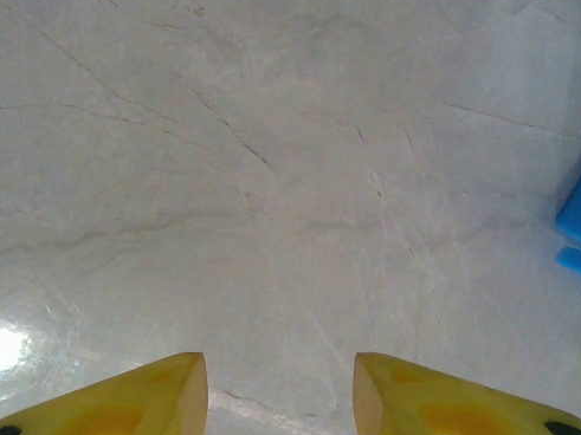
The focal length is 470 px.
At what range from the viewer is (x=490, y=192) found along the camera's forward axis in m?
0.214

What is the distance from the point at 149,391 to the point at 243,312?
0.121 meters

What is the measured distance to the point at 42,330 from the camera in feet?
0.561

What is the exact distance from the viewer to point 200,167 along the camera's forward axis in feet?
0.569

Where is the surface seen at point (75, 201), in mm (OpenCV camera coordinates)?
(-77, -6, 163)

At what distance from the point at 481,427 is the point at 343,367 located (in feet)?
0.485

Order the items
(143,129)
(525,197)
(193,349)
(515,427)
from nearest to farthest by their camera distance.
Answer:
1. (515,427)
2. (143,129)
3. (193,349)
4. (525,197)

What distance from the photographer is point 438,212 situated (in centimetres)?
20.9

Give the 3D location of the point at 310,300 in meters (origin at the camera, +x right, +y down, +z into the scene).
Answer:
(0.008, 0.036, 0.201)

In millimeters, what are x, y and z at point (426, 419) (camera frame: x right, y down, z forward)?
(20, 30, 70)

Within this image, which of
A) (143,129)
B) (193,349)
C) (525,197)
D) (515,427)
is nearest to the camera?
(515,427)

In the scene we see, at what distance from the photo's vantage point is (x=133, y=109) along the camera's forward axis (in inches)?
6.35

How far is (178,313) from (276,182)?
6.5 cm

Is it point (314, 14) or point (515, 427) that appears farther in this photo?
point (314, 14)

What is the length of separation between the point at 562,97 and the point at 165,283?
19.4 cm

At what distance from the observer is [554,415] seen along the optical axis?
6.7 centimetres

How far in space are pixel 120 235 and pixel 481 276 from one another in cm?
16.5

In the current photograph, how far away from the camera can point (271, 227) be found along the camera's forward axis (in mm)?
187

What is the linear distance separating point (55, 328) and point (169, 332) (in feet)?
0.140

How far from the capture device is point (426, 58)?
189 mm

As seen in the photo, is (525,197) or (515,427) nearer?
(515,427)

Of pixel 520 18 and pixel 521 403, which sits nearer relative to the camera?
pixel 521 403

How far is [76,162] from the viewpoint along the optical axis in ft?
0.526
